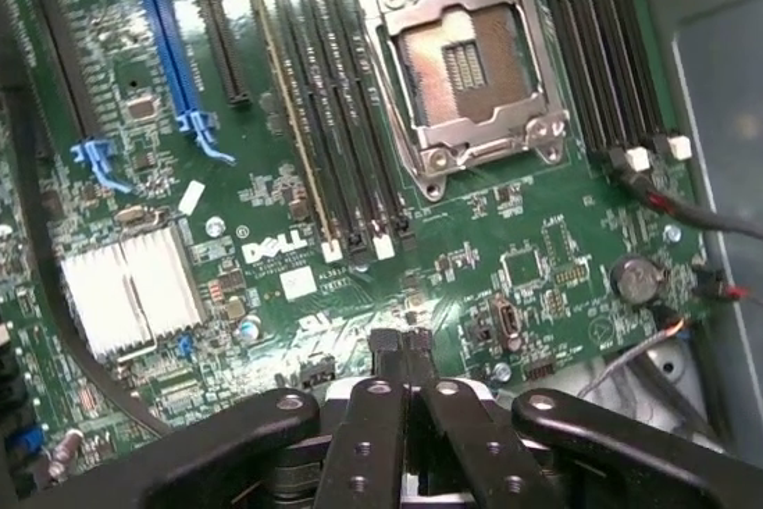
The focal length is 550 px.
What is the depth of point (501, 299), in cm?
23.9
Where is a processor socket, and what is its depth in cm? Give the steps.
Pixel: (453, 32)
Edges: (379, 89), (544, 43)
Size in pixels = √((544 − 379)² + (89 − 43)²) = 171 px
Physical size ≈ 7.6 cm
Depth = focal length × physical size ÷ size in pixels = 550 × 7.6 ÷ 171 = 24.4 cm
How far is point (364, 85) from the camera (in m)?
0.229
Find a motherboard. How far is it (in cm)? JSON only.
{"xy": [339, 95], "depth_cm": 22.8}
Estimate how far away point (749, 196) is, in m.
0.228
